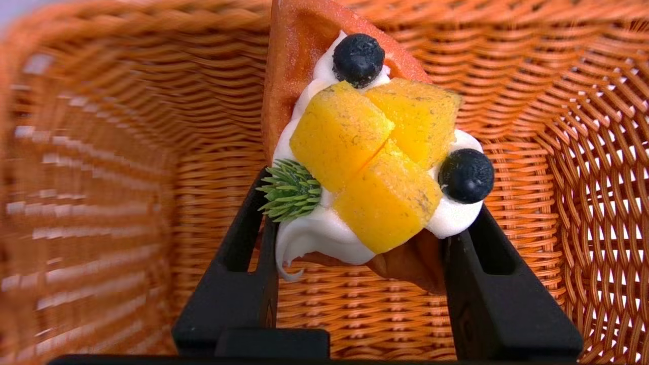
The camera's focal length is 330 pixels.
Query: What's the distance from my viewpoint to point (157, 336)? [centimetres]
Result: 16.9 cm
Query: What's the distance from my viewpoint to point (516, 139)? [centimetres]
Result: 20.3 cm
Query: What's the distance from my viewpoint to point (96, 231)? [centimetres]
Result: 14.1 cm
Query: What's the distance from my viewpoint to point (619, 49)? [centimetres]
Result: 13.8 cm
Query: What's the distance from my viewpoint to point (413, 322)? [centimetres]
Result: 18.6 cm
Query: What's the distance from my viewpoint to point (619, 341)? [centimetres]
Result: 15.9 cm
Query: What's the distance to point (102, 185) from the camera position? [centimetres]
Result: 14.6 cm
